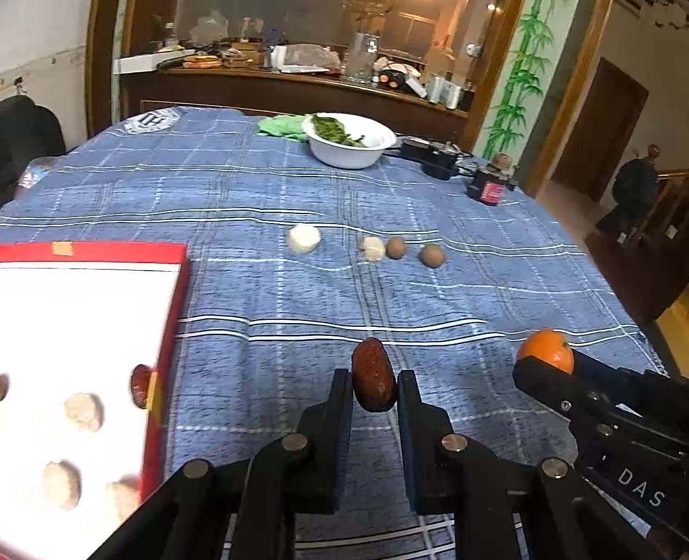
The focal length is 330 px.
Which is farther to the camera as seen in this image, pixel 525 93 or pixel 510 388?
pixel 525 93

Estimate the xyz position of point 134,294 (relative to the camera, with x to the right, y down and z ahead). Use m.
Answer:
(-0.160, 0.009, 0.213)

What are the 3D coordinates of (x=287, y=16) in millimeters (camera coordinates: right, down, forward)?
(-199, -823, 777)

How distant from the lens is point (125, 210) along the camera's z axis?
0.972 ft

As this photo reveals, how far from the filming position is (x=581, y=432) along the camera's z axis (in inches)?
3.46

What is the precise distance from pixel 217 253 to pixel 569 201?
3.758m

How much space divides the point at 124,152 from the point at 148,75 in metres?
0.625

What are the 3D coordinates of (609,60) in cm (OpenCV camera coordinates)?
(303.9, -270.8, 227.2)

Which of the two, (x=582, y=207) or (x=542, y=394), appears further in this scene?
(x=582, y=207)

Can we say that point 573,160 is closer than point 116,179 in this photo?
No

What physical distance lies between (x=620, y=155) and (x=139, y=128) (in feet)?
15.321

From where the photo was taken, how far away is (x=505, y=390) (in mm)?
210

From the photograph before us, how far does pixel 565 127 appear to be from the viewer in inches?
26.27

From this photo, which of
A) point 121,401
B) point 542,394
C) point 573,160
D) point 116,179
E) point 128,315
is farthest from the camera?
point 573,160

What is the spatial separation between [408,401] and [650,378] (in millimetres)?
148

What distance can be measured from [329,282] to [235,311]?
0.081 meters

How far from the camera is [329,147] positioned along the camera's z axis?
0.428m

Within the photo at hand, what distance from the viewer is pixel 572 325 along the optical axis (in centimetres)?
28.0

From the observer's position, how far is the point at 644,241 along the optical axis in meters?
1.912

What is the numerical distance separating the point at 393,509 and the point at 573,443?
146 mm

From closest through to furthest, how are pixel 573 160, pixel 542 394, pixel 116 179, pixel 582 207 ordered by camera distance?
pixel 542 394, pixel 116 179, pixel 582 207, pixel 573 160

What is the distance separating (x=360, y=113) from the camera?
75.7 cm

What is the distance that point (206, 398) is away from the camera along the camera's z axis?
171 mm
